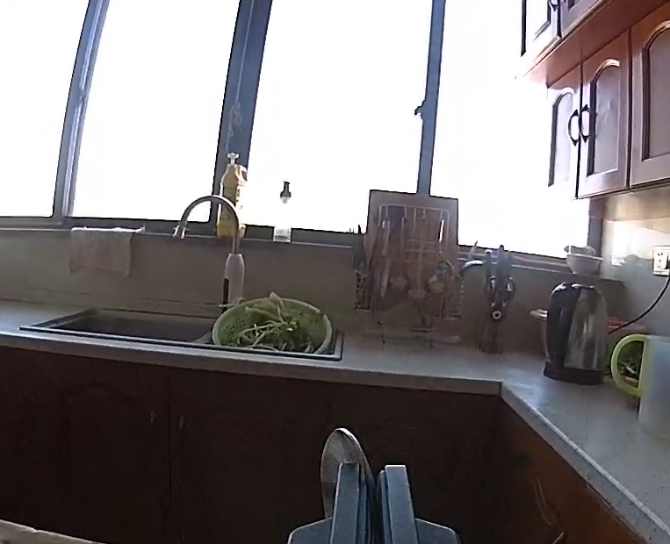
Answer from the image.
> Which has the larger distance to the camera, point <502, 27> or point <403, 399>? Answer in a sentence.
Point <502, 27>, it's more distant.
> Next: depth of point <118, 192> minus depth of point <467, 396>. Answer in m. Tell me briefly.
Roughly 0.80 meters farther from the camera.
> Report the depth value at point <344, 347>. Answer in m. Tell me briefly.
1.33 meters, roughly.
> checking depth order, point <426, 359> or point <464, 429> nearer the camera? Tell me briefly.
Point <464, 429>, by the look of it.
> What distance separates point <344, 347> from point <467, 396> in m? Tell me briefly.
Close to 0.35 meters.
